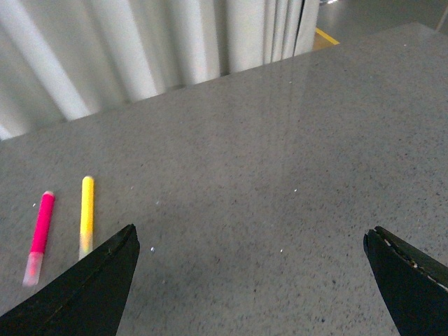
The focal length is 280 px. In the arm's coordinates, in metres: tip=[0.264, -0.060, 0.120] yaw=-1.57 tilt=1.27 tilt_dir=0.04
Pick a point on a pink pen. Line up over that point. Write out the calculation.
Pink pen: pixel (44, 217)
Where the gripper would land: below the picture
Offset right in the picture ≈ -0.276 m
Offset up in the picture ≈ 0.155 m
Picture right, in the arm's axes = (cos(yaw), sin(yaw)) = (cos(-1.57), sin(-1.57)) = (0.001, -1.000)
Picture up, in the arm's axes = (-sin(yaw), cos(yaw)) = (1.000, 0.001)
Move = offset right · picture right + offset up · picture up = -0.276 · (0.001, -1.000) + 0.155 · (1.000, 0.001) = (0.155, 0.276) m
New position = tip + move = (0.264, -0.060) + (0.155, 0.276) = (0.419, 0.216) m
Length of the move = √(0.155² + 0.276²) = 0.317 m
Lined up already (within 0.02 m)? 0.317 ≥ 0.02, so no
